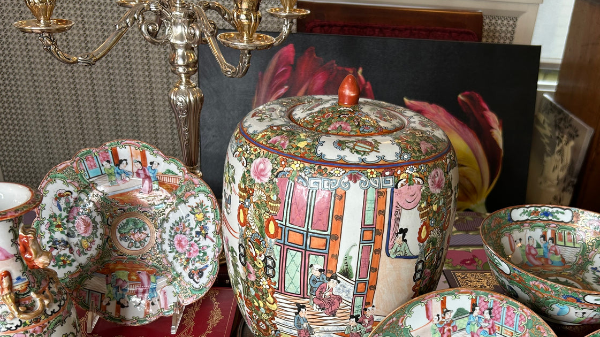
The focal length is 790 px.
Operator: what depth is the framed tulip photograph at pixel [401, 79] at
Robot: About 130.5 cm from the camera.
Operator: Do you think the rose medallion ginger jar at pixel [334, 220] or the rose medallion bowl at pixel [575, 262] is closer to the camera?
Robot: That would be the rose medallion ginger jar.
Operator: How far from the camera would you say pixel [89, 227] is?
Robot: The depth is 86.7 cm.
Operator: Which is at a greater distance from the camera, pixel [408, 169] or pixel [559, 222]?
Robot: Looks like pixel [559, 222].
